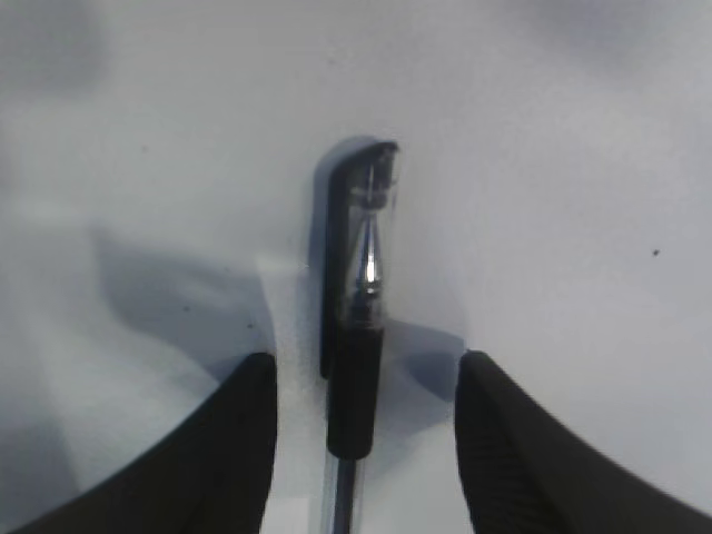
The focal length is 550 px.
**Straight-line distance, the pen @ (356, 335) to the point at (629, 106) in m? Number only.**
0.071

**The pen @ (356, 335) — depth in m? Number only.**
0.111

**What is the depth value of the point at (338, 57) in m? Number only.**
0.100

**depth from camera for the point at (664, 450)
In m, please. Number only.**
0.138

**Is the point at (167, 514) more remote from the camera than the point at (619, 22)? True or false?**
false

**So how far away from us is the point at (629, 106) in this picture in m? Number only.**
0.109

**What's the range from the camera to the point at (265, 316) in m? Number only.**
0.115

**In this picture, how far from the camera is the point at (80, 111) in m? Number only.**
0.098

